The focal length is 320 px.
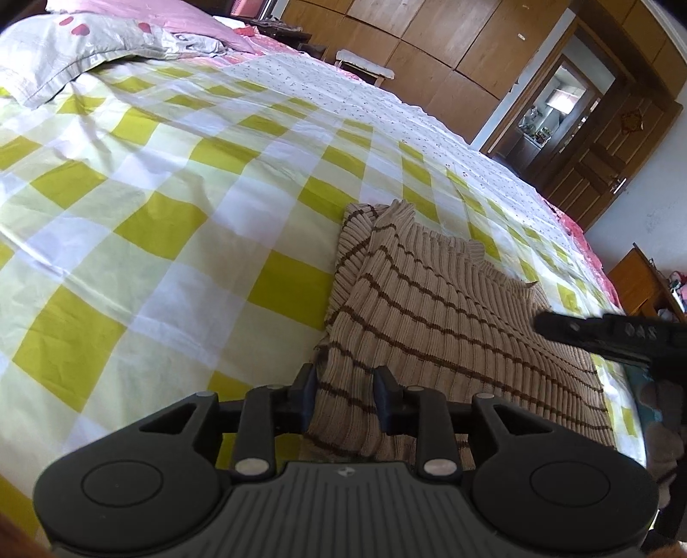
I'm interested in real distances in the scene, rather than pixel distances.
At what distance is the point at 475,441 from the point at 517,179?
1302 mm

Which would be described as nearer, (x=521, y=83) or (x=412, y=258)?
(x=412, y=258)

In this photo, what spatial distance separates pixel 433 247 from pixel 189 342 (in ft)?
0.715

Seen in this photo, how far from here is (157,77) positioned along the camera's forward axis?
342 millimetres

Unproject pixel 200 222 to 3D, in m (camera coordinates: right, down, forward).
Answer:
(-0.106, -0.056, 0.214)

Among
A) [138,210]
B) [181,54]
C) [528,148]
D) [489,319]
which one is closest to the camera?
[138,210]

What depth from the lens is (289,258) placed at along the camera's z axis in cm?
23.5

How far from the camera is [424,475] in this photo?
0.190 ft

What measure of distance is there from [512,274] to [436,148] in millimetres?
461

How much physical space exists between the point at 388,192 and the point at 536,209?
71.6 cm

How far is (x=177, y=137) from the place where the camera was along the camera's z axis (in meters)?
0.248

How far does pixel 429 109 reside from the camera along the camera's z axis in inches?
75.08

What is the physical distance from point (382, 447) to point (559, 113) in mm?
5824

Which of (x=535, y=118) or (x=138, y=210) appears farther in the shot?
(x=535, y=118)

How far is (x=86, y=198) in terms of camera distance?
179 mm

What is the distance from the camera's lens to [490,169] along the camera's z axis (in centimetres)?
88.5

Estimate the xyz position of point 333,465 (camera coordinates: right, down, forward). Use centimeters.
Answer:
(-0.2, 3.5, 6.1)

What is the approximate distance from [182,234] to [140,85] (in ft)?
1.071

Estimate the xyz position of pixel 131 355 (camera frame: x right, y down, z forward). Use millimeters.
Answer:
(-111, 29, 138)

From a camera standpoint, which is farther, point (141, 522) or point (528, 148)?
point (528, 148)

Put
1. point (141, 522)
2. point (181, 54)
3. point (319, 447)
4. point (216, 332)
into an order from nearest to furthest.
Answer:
point (141, 522)
point (319, 447)
point (216, 332)
point (181, 54)

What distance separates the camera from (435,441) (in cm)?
7.0

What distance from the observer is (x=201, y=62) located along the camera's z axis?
19.18 inches
